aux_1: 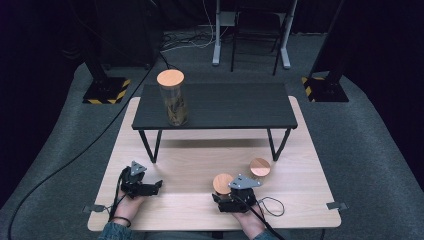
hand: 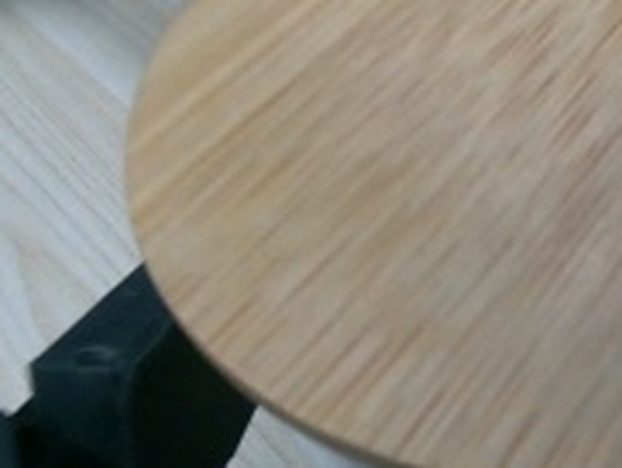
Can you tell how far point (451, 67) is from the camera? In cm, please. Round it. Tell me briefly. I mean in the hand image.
About 7 cm from the camera.
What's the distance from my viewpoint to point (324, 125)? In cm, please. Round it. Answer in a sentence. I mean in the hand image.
The depth is 7 cm.
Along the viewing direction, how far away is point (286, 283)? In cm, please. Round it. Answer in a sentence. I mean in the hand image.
It's roughly 6 cm from the lens.
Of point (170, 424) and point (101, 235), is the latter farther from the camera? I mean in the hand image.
yes
